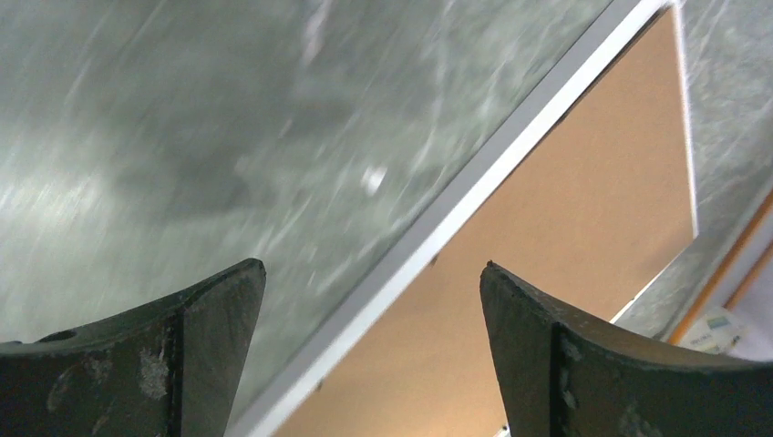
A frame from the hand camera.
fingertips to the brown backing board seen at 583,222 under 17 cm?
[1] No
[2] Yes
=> 1
